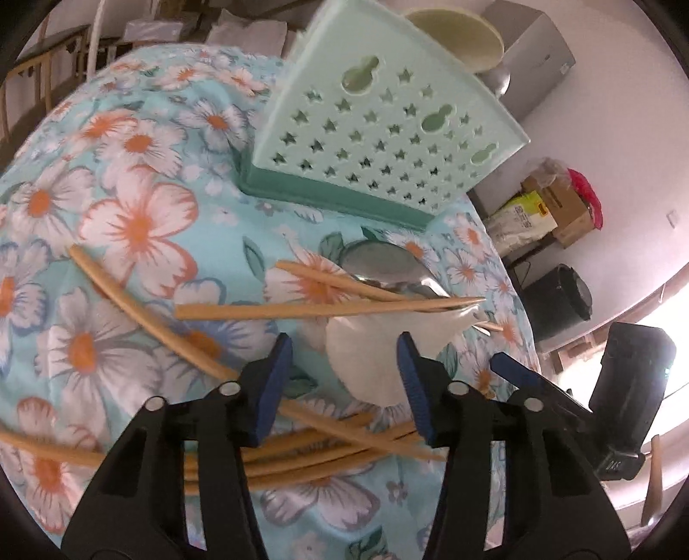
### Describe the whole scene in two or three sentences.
A table is covered with a light blue cloth printed with white and orange flowers, and several wooden chopsticks, a metal spoon and a white spoon-like utensil lie on it. A pale green plastic holder with star-shaped holes stands behind them. A black gripper reaches in from the bottom, and a black bucket and some packages are visible in the background on the right.

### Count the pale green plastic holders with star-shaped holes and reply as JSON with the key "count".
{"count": 1}

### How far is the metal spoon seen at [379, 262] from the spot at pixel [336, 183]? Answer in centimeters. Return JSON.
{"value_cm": 6.4}

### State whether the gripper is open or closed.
It is open.

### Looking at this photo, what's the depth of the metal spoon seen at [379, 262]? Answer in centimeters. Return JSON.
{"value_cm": 18.7}

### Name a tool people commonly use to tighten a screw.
A screwdriver

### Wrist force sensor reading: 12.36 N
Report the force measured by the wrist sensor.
12.36 N

